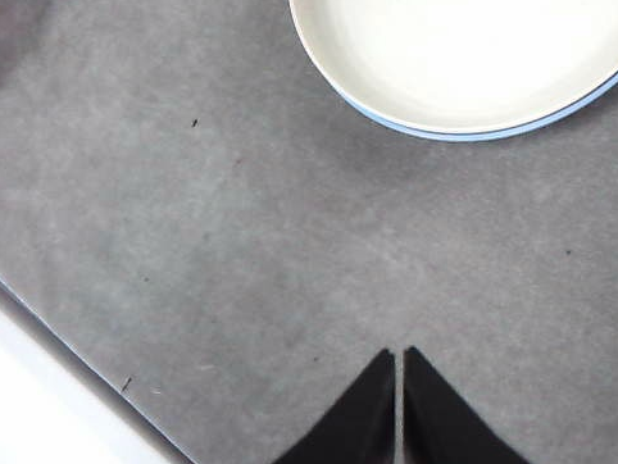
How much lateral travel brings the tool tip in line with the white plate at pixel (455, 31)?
3.2 centimeters to the right
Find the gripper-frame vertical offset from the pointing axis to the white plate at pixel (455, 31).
5.9 centimeters up
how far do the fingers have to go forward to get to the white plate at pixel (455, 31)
22.5 centimeters
